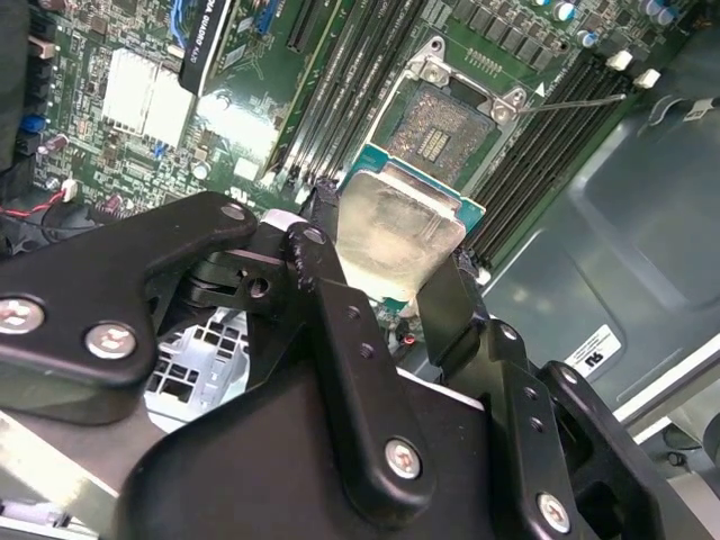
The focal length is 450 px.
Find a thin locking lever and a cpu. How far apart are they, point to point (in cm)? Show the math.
Thin locking lever: pixel (579, 104), depth ≈ 25.1 cm
Cpu: pixel (396, 231), depth ≈ 14.3 cm
Offset across the image ≈ 14.0 cm
Depth offset = 25.1 - 14.3 = 10.8 cm
Straight-line distance = sqrt(offset across the image^2 + depth offset^2) = sqrt(14.0^2 + 10.8^2) = 17.7 cm
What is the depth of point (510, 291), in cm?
30.0
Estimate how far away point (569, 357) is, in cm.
22.9
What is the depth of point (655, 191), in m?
0.225
